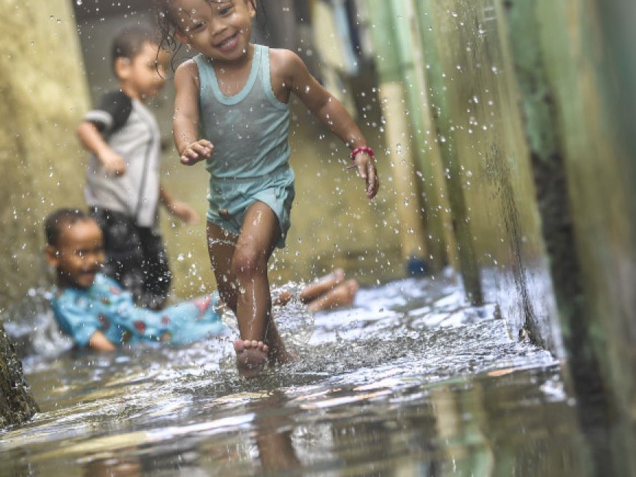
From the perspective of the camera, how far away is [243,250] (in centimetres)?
302

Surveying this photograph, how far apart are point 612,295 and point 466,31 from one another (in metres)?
1.49

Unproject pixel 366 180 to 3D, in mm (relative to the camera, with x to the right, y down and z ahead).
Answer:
(151, -181, 3106)

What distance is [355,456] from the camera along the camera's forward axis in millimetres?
1423

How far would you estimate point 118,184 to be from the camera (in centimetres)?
570

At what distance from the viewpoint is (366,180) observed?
3058 millimetres

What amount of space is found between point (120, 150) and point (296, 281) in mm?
2311

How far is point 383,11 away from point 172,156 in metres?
2.34

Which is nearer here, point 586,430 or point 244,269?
point 586,430

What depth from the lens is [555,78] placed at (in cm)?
131

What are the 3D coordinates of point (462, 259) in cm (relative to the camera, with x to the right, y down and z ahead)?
(61, 9, 416)

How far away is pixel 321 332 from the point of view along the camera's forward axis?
12.8 ft

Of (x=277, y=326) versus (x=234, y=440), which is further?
(x=277, y=326)

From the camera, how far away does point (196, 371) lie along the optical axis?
3.04 metres

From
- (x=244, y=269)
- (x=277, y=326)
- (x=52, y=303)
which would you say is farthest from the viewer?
(x=52, y=303)

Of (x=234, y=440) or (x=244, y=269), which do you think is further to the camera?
(x=244, y=269)

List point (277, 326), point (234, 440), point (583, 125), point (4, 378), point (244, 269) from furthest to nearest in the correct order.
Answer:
point (277, 326) > point (244, 269) > point (4, 378) > point (234, 440) > point (583, 125)

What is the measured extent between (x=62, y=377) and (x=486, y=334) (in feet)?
5.58

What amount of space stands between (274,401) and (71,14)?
21.2ft

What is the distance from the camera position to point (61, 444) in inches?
76.8

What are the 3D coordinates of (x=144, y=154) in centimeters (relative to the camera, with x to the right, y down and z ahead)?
(-103, -50, 587)

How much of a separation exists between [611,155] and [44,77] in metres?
6.49

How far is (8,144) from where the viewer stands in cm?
619
